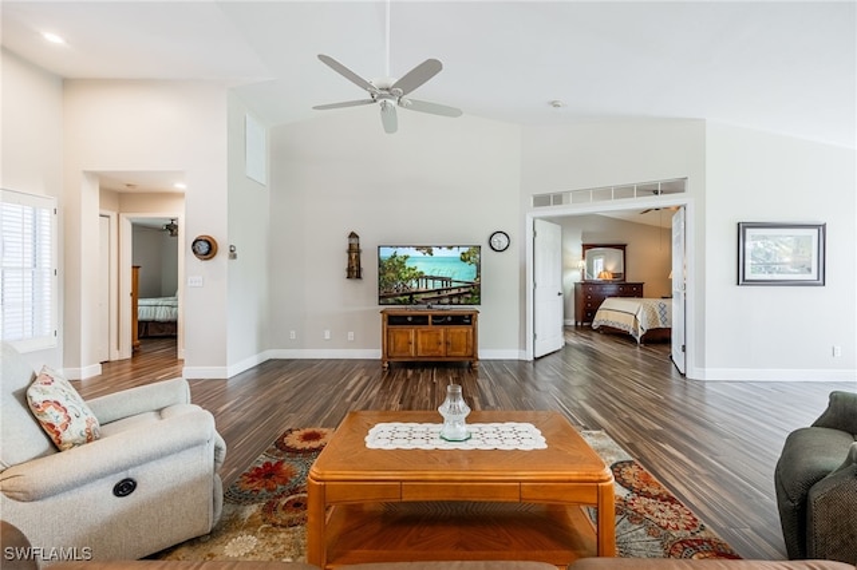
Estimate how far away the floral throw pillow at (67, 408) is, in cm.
159.6
